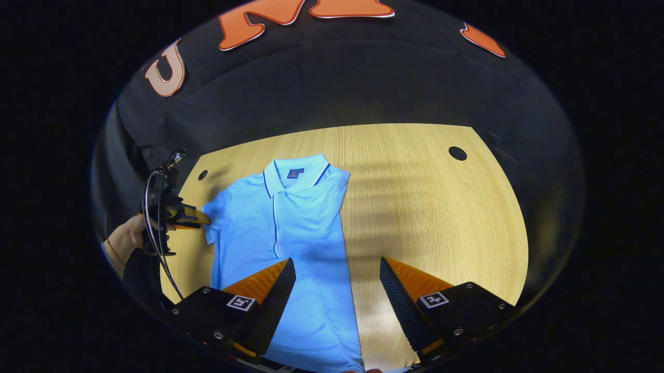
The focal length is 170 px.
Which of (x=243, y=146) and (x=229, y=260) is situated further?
(x=243, y=146)

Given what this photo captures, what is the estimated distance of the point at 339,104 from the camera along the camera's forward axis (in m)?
0.387

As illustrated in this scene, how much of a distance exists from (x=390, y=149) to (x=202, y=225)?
1.853 ft

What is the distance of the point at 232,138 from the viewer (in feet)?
1.637

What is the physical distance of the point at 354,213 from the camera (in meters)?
0.307

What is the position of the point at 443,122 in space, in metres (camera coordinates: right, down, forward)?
(0.355, -0.250, 0.409)

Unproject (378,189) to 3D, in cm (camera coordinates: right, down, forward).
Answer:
(9.1, -0.3, 32.9)

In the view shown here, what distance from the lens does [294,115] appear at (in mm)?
426

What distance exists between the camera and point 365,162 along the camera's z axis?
379 millimetres

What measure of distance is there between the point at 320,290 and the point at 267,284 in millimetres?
178

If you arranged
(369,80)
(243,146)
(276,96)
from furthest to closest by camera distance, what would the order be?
(243,146), (276,96), (369,80)

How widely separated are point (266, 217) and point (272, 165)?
6.49 inches

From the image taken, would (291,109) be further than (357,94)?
Yes

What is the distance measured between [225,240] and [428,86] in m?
0.644

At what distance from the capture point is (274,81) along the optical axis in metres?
0.295

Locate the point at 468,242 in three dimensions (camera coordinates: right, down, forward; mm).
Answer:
(251, 109, 220)

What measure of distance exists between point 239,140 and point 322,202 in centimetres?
44.3

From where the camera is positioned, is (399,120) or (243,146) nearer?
(399,120)

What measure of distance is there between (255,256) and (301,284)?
0.114 meters

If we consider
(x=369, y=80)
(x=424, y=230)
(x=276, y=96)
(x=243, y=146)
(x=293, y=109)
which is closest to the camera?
(x=424, y=230)

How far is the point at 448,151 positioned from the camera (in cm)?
35.2

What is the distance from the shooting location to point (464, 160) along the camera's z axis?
327 millimetres

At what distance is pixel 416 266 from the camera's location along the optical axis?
0.737 ft
